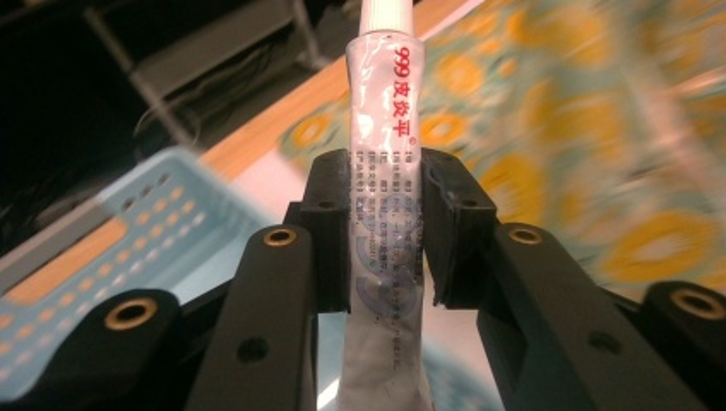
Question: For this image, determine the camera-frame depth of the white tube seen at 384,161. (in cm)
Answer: 10.2 centimetres

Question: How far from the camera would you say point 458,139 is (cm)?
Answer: 33.4 centimetres

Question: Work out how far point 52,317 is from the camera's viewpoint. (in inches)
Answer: 10.2 inches

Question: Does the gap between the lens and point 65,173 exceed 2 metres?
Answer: no

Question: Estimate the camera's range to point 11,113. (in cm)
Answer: 130.6 centimetres

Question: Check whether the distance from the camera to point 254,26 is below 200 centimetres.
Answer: yes

